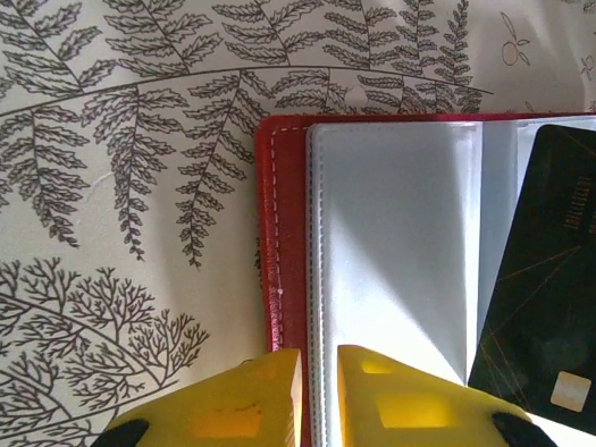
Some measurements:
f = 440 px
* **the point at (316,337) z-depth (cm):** 11
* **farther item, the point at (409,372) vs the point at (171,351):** point at (171,351)
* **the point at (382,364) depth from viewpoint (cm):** 8
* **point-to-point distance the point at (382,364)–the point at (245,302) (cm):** 4
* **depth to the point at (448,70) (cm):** 13
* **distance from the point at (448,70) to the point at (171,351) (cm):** 11
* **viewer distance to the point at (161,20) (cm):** 9
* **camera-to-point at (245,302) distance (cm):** 11
